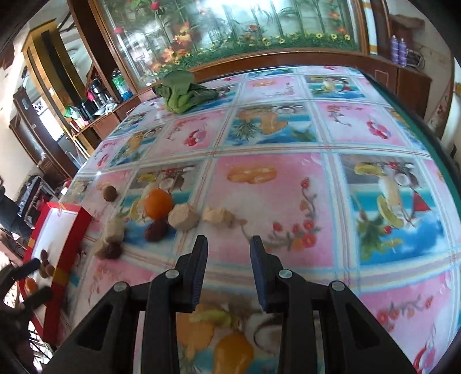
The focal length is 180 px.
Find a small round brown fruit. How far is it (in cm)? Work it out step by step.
Pixel: (157, 230)
Opposite edges: (151, 224), (162, 239)
Span in the image = sqrt((162 - 151)**2 + (239 - 224)**2) = 19 px
Physical span ~ 1.8 cm
Depth = focal length * physical span / span in the image = 180 * 1.8 / 19 = 17.1 cm
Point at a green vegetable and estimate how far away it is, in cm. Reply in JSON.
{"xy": [181, 94], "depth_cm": 33.6}
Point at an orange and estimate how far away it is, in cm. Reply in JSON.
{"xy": [159, 201], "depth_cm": 17.0}
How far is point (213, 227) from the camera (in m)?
0.161
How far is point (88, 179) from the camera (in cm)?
33.3
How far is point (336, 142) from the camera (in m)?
0.183
